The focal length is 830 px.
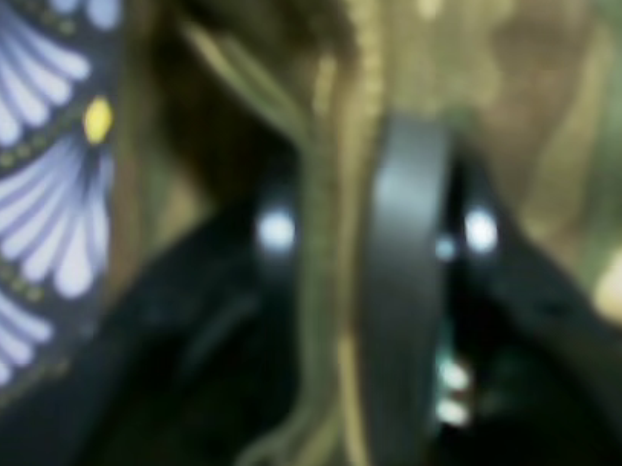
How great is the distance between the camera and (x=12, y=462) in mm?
67

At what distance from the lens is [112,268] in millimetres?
116

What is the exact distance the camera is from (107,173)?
4.53 inches

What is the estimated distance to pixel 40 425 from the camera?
0.233 ft

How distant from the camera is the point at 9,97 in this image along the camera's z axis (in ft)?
0.377

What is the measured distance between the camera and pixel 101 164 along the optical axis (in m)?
0.115
